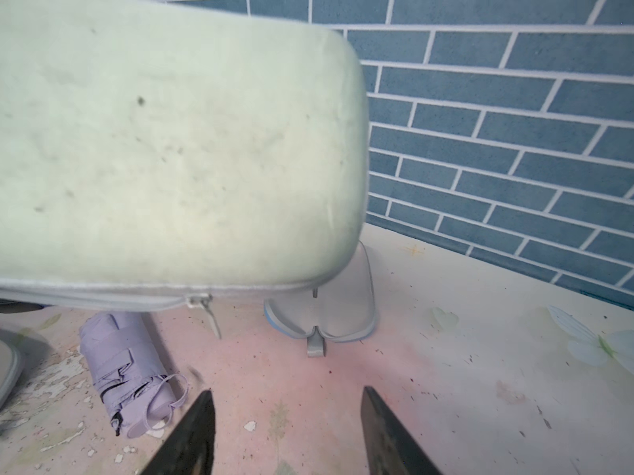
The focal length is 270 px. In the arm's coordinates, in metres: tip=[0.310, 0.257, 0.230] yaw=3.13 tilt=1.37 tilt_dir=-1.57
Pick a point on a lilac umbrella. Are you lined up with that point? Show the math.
Lilac umbrella: pixel (126, 370)
Where the gripper would land if it went straight down: below the picture
Error right in the picture ~ -0.179 m
Error up in the picture ~ 0.110 m
Picture right, in the arm's axes = (cos(yaw), sin(yaw)) = (cos(3.13), sin(3.13)) = (-1.000, 0.012)
Picture up, in the arm's axes = (-sin(yaw), cos(yaw)) = (-0.012, -1.000)
Move = error right * picture right + error up * picture up = -0.179 * (-1.000, 0.012) + 0.110 * (-0.012, -1.000) = (0.178, -0.112) m
New position = tip + move = (0.310, 0.257) + (0.178, -0.112) = (0.488, 0.145) m
Distance to move = sqrt(0.178**2 + (-0.112)**2) = 0.210 m
Lined up (within 0.02 m)? 0.210 >= 0.02, so no
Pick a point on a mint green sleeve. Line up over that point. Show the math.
Mint green sleeve: pixel (126, 143)
Where the gripper would land if it went straight down: below the picture
Error right in the picture ~ -0.043 m
Error up in the picture ~ 0.032 m
Picture right, in the arm's axes = (cos(yaw), sin(yaw)) = (cos(3.13), sin(3.13)) = (-1.000, 0.012)
Picture up, in the arm's axes = (-sin(yaw), cos(yaw)) = (-0.012, -1.000)
Move = error right * picture right + error up * picture up = -0.043 * (-1.000, 0.012) + 0.032 * (-0.012, -1.000) = (0.043, -0.033) m
New position = tip + move = (0.310, 0.257) + (0.043, -0.033) = (0.353, 0.224) m
Distance to move = sqrt(0.043**2 + (-0.033)**2) = 0.054 m
Lined up to begin with (within 0.02 m)? 0.054 >= 0.02, so no
